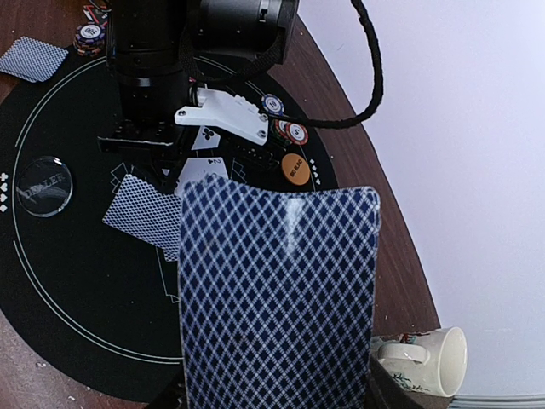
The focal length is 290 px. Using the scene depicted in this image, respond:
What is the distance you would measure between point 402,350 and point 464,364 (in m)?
0.130

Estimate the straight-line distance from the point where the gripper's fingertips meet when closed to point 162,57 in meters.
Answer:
0.183

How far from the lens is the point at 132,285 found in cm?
24.8

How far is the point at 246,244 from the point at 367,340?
41mm

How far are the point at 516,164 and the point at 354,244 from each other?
18.69 inches

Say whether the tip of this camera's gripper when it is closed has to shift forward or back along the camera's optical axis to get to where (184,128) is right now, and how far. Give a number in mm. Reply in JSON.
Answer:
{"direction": "forward", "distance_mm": 109}

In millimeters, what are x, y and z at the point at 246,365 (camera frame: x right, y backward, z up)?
(-8, -65, -41)

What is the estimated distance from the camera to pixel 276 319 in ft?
0.223

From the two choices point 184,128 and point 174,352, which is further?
point 174,352

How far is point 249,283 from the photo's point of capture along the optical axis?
0.225 ft

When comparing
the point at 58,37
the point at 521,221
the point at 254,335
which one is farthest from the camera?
the point at 521,221

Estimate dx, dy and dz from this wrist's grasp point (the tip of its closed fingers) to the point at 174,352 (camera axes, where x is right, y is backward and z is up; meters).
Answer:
(-0.102, -0.156, -0.094)

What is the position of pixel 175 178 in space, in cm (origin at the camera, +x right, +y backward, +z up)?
(-9.5, -26.3, 2.2)

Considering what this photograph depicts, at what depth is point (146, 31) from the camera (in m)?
0.147

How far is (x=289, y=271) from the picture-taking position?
7.0cm

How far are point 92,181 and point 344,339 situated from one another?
0.927 ft

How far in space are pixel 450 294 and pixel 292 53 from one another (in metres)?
0.574

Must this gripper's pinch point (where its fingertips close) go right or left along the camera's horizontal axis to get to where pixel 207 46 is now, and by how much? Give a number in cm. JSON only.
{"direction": "left", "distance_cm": 4.3}

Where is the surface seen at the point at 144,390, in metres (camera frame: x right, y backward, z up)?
(-0.127, -0.217, -0.181)

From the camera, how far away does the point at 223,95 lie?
0.762 feet

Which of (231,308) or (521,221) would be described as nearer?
(231,308)

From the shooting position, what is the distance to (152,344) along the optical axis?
0.783ft

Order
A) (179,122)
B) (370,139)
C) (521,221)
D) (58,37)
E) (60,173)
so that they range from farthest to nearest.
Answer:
(370,139), (521,221), (58,37), (60,173), (179,122)

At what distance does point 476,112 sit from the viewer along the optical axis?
15.37 inches

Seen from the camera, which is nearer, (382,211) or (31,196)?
(31,196)

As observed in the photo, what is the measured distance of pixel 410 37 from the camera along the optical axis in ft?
1.429
